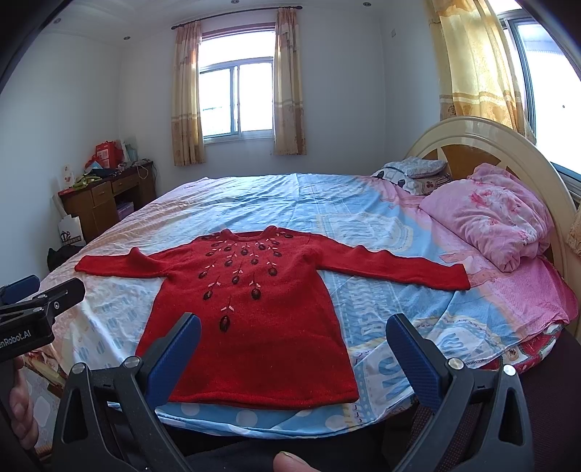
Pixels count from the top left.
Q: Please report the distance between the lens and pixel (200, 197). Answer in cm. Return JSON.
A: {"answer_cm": 108.9}
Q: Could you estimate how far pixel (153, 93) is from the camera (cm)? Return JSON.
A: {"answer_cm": 180.2}
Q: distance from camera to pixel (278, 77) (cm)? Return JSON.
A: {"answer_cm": 180.6}
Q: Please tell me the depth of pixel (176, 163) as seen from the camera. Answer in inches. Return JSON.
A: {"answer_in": 85.2}
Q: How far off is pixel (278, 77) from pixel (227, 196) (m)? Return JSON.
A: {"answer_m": 1.707}
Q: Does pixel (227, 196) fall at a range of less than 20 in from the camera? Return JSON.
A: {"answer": false}
